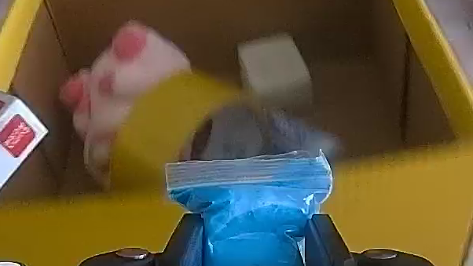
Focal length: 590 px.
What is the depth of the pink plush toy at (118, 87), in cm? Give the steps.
Actual span ≈ 7.9 cm
Opposite edges: (83, 138), (156, 33)
Span in pixels = √((156 − 83)² + (138 − 33)²) = 128 px
Distance from the camera = focal length × actual span ÷ span in pixels = 590 × 7.9 ÷ 128 = 36.4 cm
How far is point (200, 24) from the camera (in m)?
0.420
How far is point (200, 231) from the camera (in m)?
0.133
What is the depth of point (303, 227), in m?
0.137
